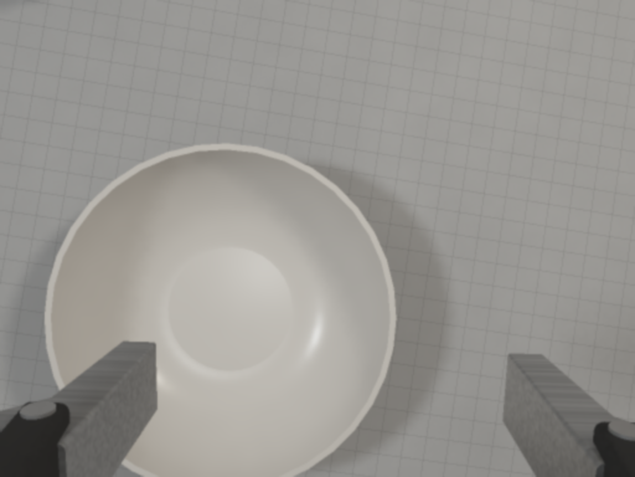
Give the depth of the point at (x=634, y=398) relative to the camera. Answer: Around 13.8 inches.
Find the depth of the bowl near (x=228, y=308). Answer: Around 13.1 inches.
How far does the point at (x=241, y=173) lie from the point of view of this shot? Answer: Around 12.2 inches.
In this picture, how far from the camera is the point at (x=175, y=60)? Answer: Around 13.3 inches.
